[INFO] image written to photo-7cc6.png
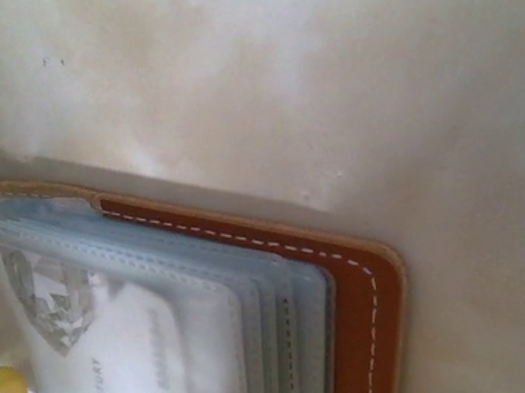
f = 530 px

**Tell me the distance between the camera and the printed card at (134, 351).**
9.4 cm

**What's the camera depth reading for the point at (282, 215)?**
8.4 cm

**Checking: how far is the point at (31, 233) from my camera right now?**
9.5 cm

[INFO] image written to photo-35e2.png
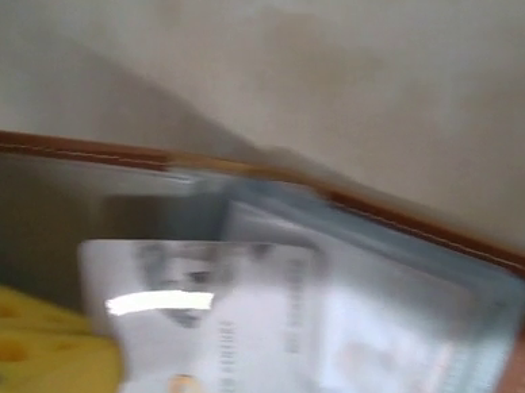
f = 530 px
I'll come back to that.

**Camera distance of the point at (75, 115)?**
17.1 cm

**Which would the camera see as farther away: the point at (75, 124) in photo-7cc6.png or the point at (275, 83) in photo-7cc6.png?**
the point at (75, 124) in photo-7cc6.png

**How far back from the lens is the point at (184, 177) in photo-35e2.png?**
12.6 cm

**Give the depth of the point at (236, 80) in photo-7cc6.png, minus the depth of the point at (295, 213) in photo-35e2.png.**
-4.0 cm

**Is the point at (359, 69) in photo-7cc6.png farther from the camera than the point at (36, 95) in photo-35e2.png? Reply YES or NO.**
NO

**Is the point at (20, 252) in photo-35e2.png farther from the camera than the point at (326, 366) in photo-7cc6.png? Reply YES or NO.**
YES

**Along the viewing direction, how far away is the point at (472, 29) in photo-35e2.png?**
10.4 cm

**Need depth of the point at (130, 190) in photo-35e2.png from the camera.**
12.8 cm

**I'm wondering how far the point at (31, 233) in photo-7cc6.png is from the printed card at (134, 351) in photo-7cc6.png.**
2.8 cm

